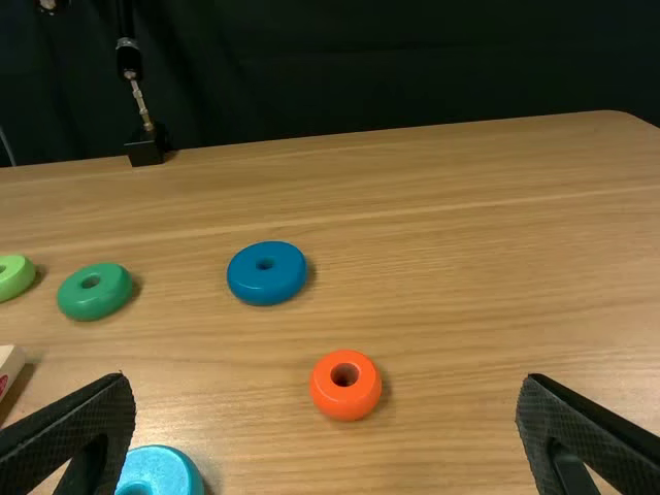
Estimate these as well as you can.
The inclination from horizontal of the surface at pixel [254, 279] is 5°.
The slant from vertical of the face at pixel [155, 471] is 89°.
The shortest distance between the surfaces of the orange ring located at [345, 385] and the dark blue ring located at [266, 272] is 7.7 cm.
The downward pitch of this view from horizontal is 37°.
